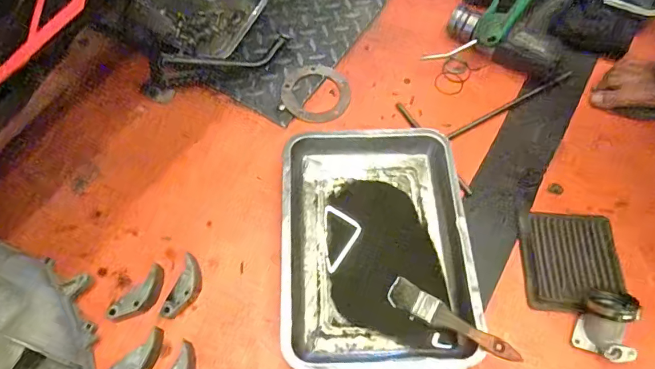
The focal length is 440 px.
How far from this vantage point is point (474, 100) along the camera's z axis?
77.6 centimetres

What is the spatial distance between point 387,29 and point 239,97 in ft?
1.048

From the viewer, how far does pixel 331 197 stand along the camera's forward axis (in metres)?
0.686

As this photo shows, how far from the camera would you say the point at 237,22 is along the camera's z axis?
32.79 inches

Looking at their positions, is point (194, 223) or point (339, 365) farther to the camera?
point (194, 223)

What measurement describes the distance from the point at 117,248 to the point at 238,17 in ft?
1.566

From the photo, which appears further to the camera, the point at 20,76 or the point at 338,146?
the point at 338,146

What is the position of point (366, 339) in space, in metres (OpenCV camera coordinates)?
(0.051, 0.202, 0.576)

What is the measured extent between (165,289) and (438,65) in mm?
593

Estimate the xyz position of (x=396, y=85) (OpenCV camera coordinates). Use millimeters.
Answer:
(124, -175, 787)

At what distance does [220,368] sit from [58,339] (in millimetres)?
197

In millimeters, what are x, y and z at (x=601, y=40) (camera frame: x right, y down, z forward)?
(496, -261, 801)

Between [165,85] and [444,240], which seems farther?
[165,85]

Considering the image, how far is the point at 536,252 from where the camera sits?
0.632 meters

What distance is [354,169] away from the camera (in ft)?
2.287

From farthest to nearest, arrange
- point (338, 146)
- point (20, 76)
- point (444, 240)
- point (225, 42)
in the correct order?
1. point (225, 42)
2. point (338, 146)
3. point (444, 240)
4. point (20, 76)

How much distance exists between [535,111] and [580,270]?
11.58 inches

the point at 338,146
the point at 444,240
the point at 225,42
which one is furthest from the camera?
the point at 225,42

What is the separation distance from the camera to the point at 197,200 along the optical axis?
68.7 cm

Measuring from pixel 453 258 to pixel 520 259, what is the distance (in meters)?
0.105

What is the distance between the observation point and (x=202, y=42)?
80.2 centimetres

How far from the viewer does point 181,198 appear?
27.03 inches

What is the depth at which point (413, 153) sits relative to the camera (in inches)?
27.38
